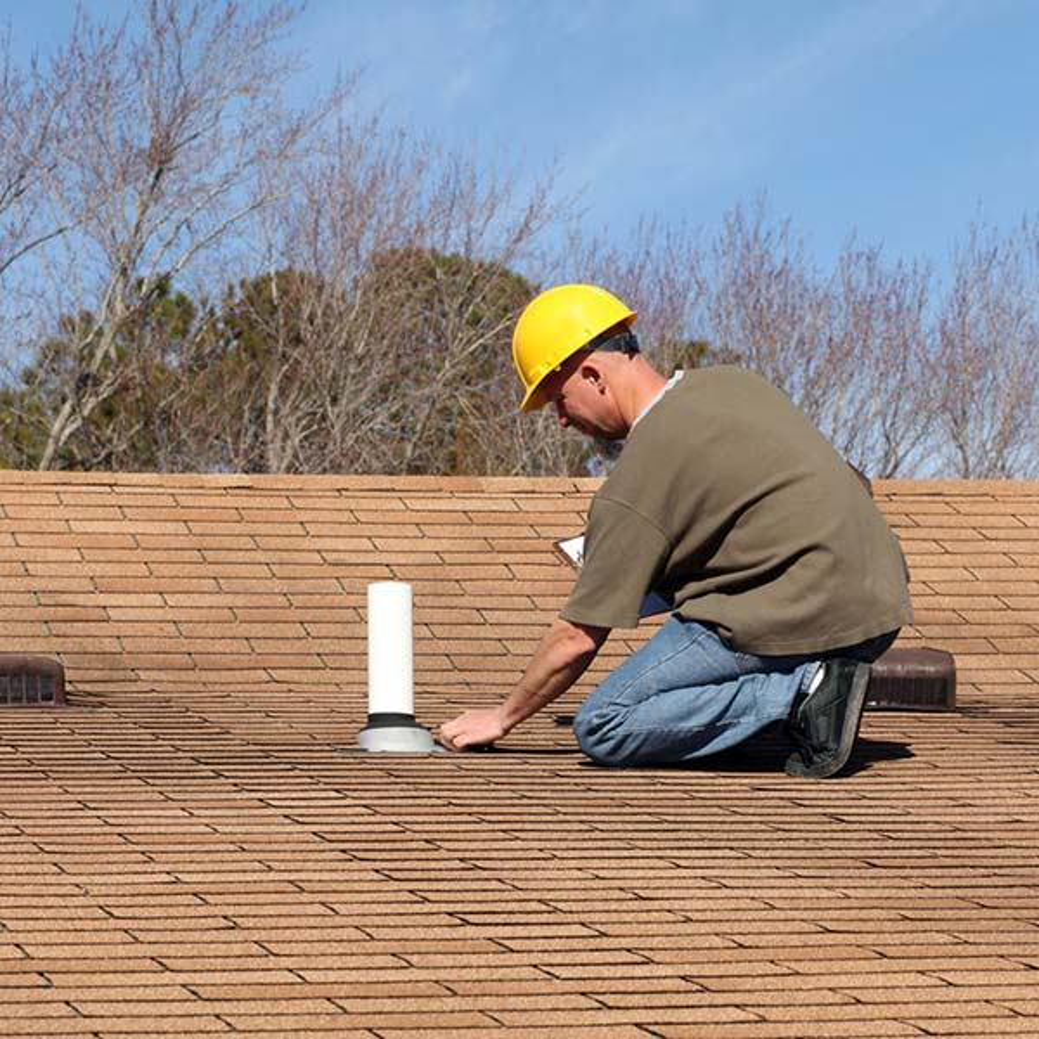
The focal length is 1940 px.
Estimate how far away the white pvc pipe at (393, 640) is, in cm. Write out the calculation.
Endpoints: (391, 580), (390, 714)
True size ~ 37.3 cm
Size in pixels = sqrt((391 - 390)**2 + (714 - 580)**2) = 134 px
Distance from the camera = focal length * true size / size in pixels = 1940 * 37.3 / 134 = 540.0 cm
